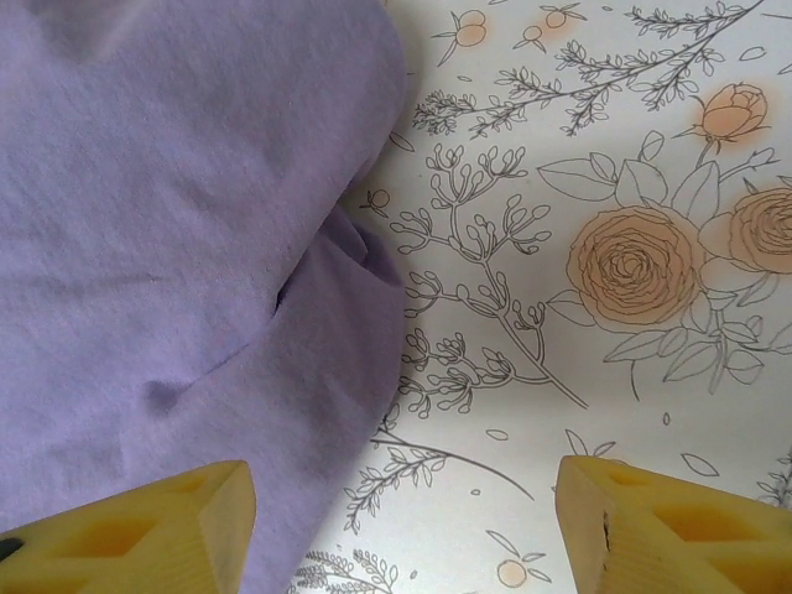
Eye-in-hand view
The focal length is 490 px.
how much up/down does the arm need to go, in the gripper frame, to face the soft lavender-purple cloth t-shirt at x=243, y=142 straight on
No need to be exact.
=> Up: 5 cm.
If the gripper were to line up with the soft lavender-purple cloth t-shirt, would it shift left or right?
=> Left.
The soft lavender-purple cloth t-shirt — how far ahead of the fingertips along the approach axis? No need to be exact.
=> Around 7 cm.
